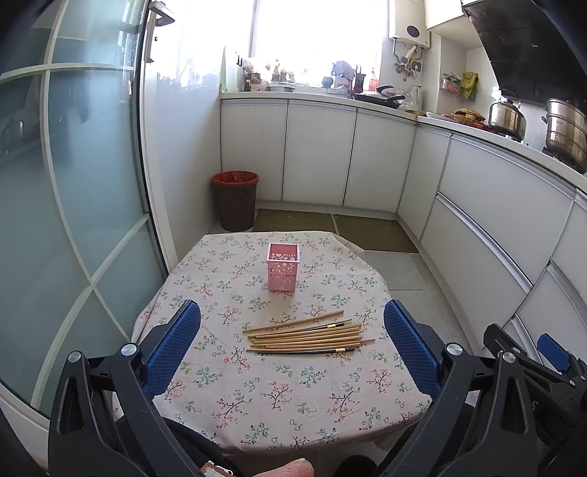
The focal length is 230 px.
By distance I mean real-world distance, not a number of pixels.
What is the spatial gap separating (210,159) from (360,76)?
1346mm

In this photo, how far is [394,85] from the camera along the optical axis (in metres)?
1.41

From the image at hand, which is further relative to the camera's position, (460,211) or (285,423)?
(460,211)

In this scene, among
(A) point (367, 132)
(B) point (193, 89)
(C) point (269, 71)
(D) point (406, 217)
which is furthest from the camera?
(C) point (269, 71)

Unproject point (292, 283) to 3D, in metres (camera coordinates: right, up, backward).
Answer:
(-0.002, -0.107, -0.549)

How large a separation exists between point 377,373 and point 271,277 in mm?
327

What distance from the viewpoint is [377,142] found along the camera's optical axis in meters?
1.22

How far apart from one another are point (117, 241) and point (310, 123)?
114.8cm

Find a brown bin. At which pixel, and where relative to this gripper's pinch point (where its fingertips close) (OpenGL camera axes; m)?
(235, 200), offset (-0.304, 0.244, -1.024)

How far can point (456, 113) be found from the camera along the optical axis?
1.03 m

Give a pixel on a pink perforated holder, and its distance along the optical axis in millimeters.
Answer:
(282, 266), 519 millimeters

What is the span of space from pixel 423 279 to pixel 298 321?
85.0 centimetres

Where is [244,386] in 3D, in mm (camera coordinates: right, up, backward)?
(-90, -268, -344)

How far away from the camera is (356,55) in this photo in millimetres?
1372

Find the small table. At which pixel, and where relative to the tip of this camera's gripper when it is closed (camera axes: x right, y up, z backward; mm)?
[206,410], offset (-151, -261, -156)

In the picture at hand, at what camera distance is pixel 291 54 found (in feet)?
4.61

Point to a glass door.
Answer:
[73,205]

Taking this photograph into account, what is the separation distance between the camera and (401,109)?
1265mm

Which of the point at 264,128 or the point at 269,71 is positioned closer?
the point at 264,128

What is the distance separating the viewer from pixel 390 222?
1504mm

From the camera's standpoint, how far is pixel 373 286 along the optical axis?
0.60m
